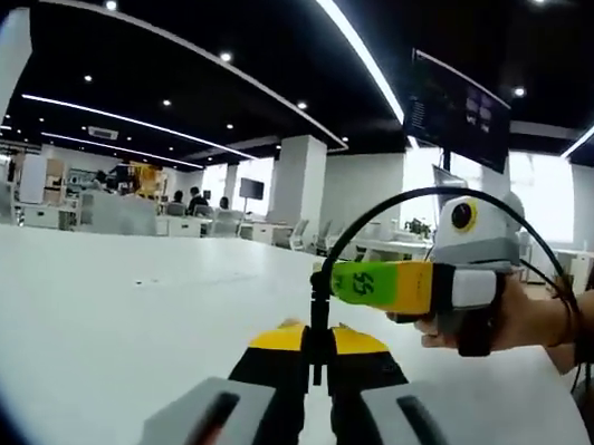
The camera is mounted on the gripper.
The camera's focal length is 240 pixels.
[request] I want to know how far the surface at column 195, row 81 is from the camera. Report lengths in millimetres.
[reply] About 3012 mm
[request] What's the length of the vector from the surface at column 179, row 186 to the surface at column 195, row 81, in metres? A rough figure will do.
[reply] About 3.88 m
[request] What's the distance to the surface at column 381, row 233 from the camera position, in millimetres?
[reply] About 2364 mm
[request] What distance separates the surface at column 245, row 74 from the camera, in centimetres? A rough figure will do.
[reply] About 261 cm
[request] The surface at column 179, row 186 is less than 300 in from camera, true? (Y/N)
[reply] Y
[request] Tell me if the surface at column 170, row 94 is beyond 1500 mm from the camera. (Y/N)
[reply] Y
